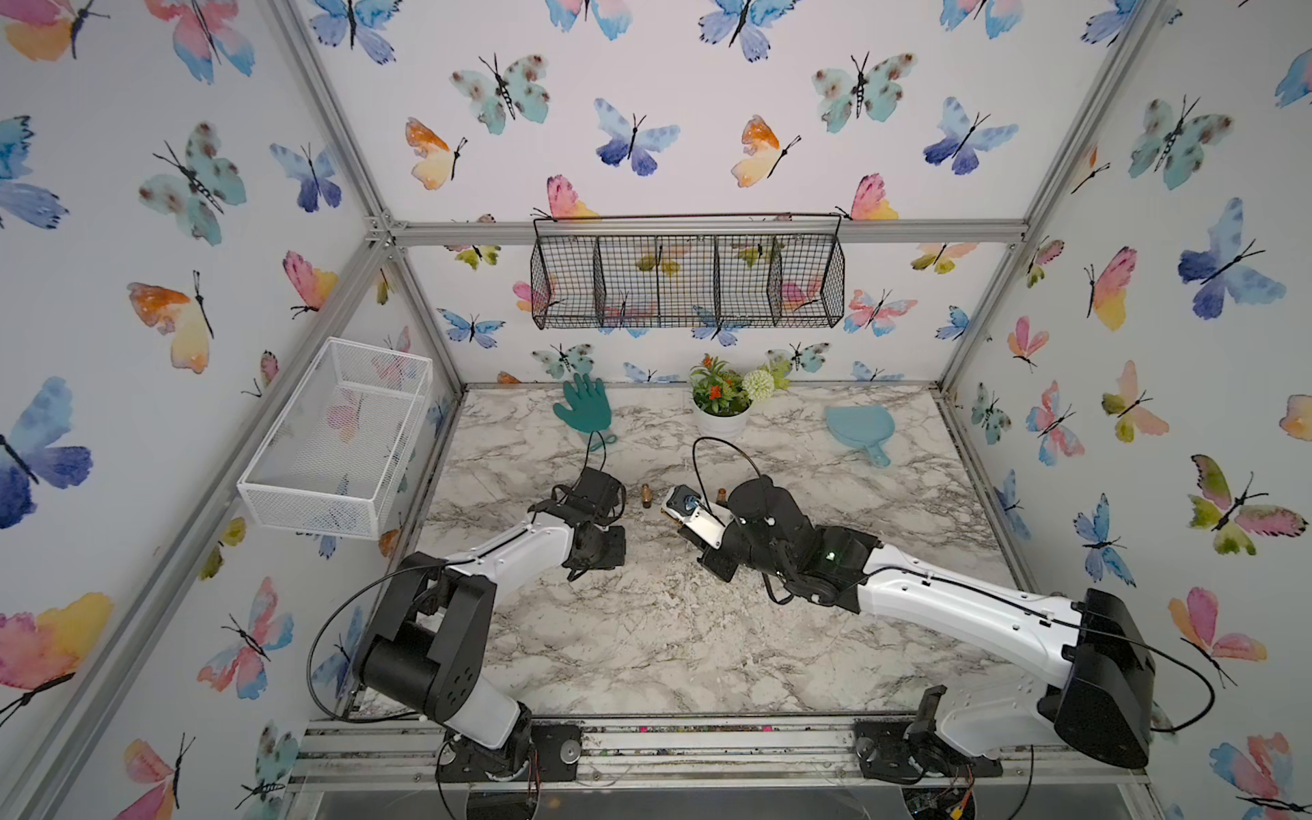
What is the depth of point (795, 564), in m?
0.573
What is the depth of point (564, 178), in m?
0.905
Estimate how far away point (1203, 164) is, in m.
0.652
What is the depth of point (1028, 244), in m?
0.964
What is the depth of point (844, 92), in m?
0.802
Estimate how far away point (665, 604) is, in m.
0.902
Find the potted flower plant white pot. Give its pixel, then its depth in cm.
(723, 398), 100.6 cm
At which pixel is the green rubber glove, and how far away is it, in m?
(588, 412), 1.189 m
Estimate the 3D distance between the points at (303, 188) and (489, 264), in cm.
31.5
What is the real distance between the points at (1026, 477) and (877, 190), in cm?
63.9
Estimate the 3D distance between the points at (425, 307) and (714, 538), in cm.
81.8
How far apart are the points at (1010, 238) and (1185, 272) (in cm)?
32.5
